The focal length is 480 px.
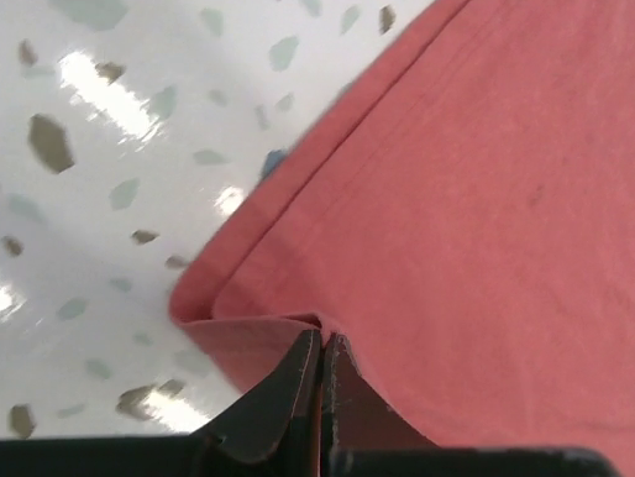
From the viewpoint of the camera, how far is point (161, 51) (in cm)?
19.8

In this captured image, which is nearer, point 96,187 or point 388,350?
point 96,187

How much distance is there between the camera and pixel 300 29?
21.6 cm

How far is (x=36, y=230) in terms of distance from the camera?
18.5 cm

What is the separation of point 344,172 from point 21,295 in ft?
0.455

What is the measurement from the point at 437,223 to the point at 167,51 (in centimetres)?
14.5

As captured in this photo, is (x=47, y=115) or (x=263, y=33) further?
(x=263, y=33)

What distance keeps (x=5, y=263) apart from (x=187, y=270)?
0.209ft

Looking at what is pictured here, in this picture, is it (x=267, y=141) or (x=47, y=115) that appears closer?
(x=47, y=115)

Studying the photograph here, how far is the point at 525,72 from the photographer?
0.258m

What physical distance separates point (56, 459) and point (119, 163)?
177 millimetres

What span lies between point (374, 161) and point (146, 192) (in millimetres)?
102

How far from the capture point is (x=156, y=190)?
0.199 m

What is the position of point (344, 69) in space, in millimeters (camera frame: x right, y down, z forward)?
(12, -77, 223)

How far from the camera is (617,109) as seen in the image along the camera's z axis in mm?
283

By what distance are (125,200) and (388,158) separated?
118mm

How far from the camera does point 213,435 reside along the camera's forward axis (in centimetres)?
7.3

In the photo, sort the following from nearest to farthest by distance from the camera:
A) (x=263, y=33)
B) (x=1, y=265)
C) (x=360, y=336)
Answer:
(x=1, y=265), (x=263, y=33), (x=360, y=336)

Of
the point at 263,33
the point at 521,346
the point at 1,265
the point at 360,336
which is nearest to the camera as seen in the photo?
the point at 1,265

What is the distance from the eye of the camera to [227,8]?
0.205 meters

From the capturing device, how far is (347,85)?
22.4 centimetres

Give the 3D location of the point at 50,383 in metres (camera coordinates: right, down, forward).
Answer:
(-0.103, 0.056, 0.188)

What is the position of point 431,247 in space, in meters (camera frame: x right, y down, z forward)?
(0.058, 0.005, 0.243)
